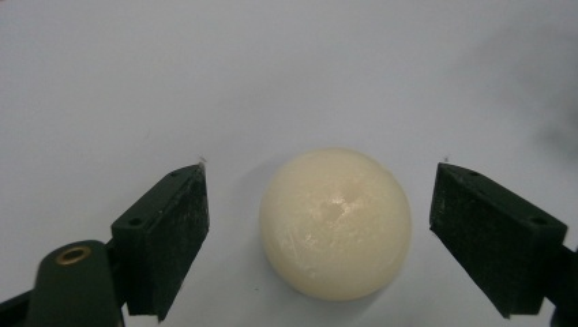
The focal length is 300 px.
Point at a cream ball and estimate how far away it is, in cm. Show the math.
Position in the image: (334, 224)
Opposite edges: (259, 224), (411, 224)
Size in pixels = 411 - 259 = 152 px
Real size ≈ 6.2 cm
Depth = focal length × real size / size in pixels = 300 × 6.2 / 152 = 12.2 cm
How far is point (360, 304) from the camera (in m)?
0.136
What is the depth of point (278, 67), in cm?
21.0
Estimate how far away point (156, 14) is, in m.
0.238
